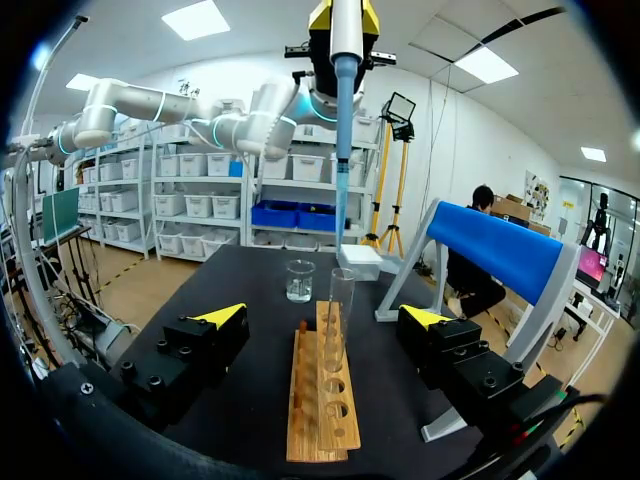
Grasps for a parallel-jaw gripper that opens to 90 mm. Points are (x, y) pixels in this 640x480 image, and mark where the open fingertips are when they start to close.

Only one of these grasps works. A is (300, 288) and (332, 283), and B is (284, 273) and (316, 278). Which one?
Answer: B

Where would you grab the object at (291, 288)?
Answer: [[281, 276], [317, 279]]

